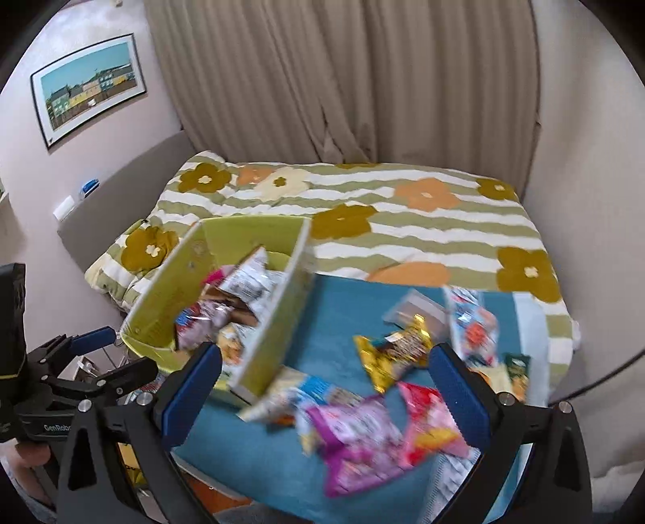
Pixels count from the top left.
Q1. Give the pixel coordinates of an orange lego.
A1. not in this picture

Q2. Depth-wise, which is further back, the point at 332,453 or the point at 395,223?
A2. the point at 395,223

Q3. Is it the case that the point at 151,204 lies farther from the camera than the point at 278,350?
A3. yep

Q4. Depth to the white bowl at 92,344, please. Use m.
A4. not in frame

